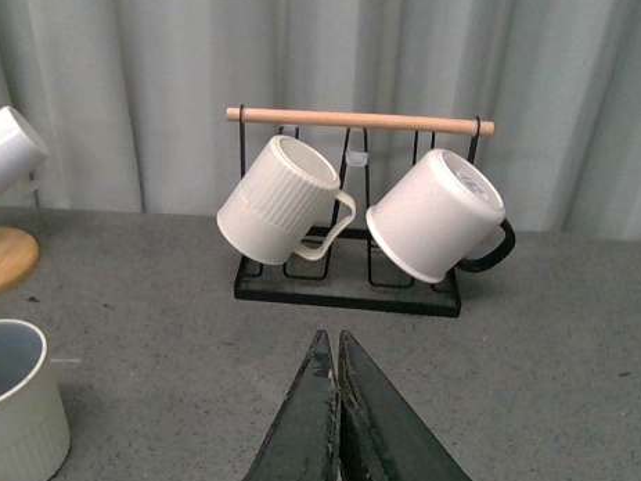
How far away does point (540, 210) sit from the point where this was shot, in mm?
704 millimeters
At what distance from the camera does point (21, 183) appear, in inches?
27.1 inches
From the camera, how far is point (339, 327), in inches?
20.9 inches
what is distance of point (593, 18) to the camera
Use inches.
22.6 inches
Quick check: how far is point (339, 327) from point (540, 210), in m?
0.330 meters
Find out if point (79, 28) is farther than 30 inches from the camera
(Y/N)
N
